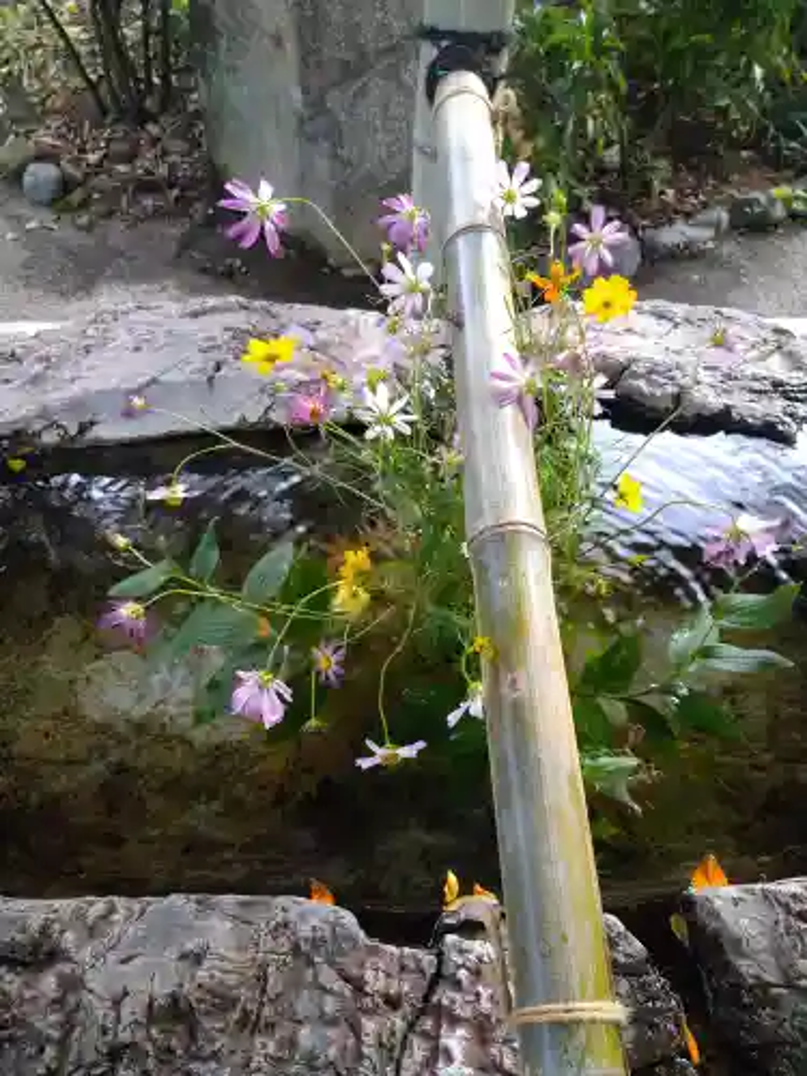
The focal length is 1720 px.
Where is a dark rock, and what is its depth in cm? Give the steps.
Pixel: (678, 239)
Endpoints: (644, 246), (715, 233)
Apparent size = √((715 - 644)² + (246 - 233)²) = 72 px
Real size ≈ 15.5 cm
Distance = focal length × real size / apparent size = 1720 × 15.5 / 72 = 370.3 cm
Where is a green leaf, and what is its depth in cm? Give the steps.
Pixel: (211, 629)
Endpoints: (166, 642), (257, 616)
Apparent size = √((257 - 166)² + (642 - 616)²) = 95 px
Real size ≈ 8.1 cm
Distance = focal length × real size / apparent size = 1720 × 8.1 / 95 = 146.7 cm
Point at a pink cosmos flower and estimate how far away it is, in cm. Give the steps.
Pixel: (743, 541)
Endpoints: (704, 558), (780, 526)
Apparent size = √((780 - 704)² + (558 - 526)²) = 82 px
Real size ≈ 7.1 cm
Distance = focal length × real size / apparent size = 1720 × 7.1 / 82 = 148.9 cm
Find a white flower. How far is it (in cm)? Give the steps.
Pixel: (388, 754)
Endpoints: (356, 762), (425, 745)
Apparent size = √((425 - 356)² + (762 - 745)²) = 71 px
Real size ≈ 5.7 cm
Distance = focal length × real size / apparent size = 1720 × 5.7 / 71 = 138.1 cm
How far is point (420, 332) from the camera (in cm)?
154.7
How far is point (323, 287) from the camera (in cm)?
357.2
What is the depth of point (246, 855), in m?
1.707
